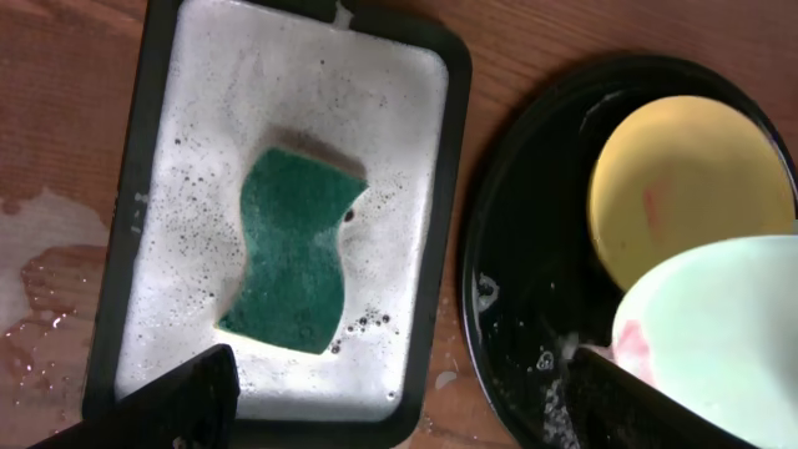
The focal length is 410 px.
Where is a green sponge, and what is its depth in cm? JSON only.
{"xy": [293, 250], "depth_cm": 24.7}
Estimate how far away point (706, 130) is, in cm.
34.2
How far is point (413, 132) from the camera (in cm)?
28.1
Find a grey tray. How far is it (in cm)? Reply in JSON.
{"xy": [412, 112], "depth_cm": 28.1}
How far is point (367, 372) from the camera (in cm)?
27.4
